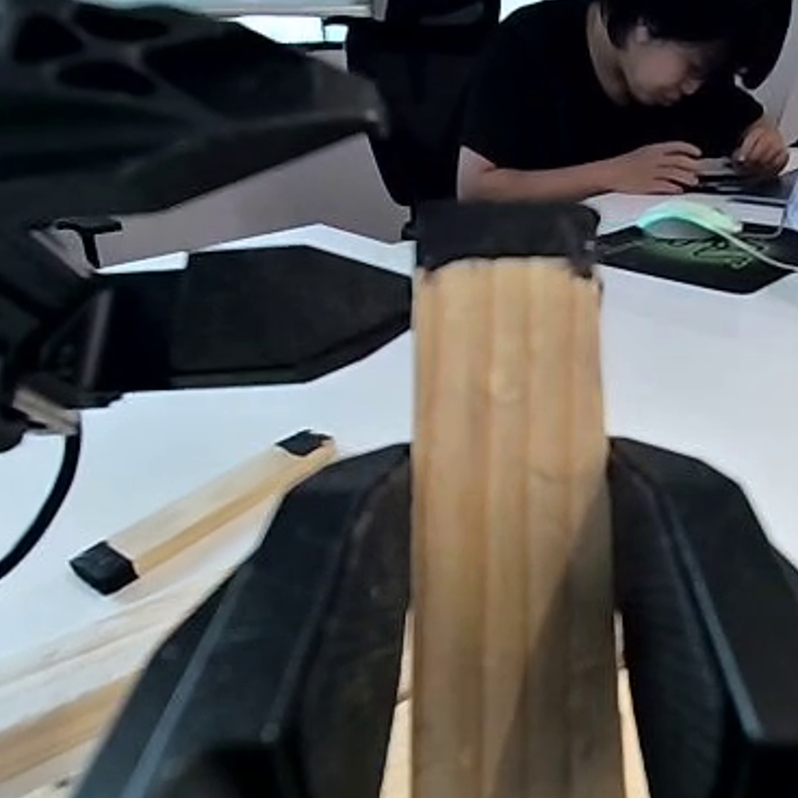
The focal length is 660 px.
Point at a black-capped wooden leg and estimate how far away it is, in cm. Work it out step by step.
Position in the image: (517, 606)
Edge pixels: (413, 565), (610, 565)
Size in the image = 610 - 413 = 197 px
Real size ≈ 2.6 cm
Distance = focal length · real size / size in the image = 660 · 2.6 / 197 = 8.7 cm
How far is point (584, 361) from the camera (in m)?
0.09
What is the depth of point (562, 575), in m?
0.09
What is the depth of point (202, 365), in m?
0.12
